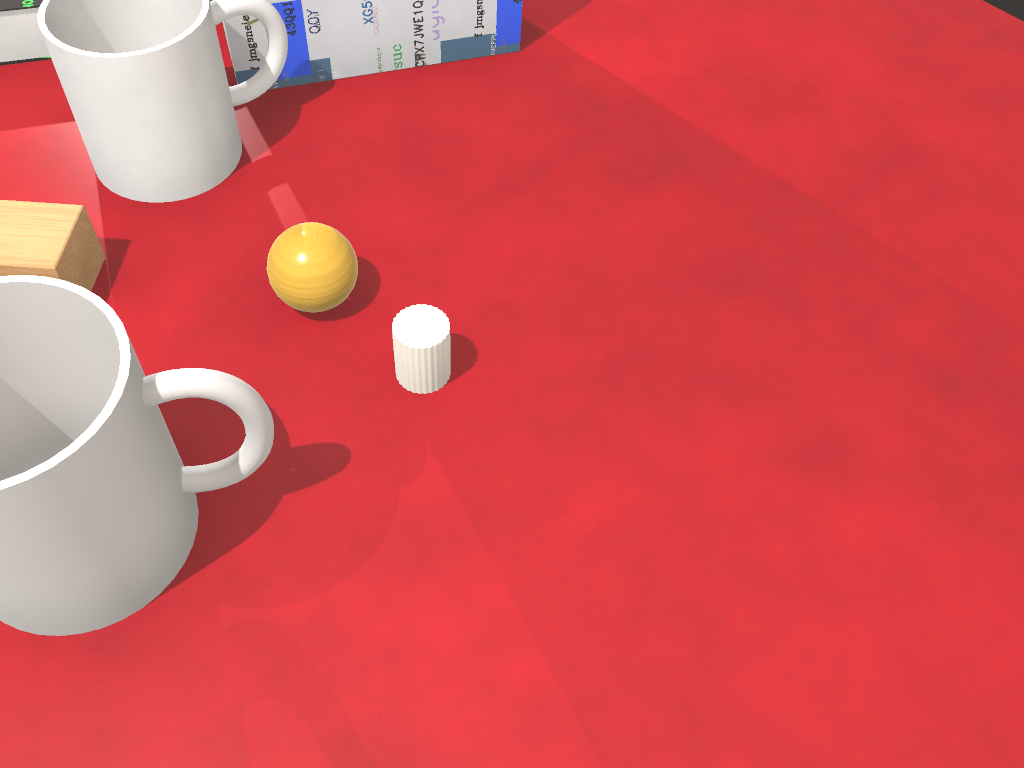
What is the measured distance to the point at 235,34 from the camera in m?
0.505

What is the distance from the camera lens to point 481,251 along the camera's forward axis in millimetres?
470

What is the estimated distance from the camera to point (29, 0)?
52.2 cm

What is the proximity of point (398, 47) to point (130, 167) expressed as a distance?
0.541 ft

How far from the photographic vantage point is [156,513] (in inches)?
13.14

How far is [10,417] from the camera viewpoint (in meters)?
0.364

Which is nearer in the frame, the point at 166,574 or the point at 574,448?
the point at 166,574

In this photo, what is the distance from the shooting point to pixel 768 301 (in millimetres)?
459

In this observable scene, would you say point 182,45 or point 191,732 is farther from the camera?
point 182,45

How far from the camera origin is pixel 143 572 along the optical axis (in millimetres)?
342

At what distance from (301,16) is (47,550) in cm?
32.2

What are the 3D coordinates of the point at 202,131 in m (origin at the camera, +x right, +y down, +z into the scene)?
(-0.148, -0.120, 0.463)

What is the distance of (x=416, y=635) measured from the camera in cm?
35.3

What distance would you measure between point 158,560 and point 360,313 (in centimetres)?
14.7

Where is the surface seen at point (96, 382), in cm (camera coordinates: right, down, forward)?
(-15.4, -0.1, 36.0)

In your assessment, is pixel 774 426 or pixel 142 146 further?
pixel 142 146

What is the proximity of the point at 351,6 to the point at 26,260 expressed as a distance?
21.6 cm
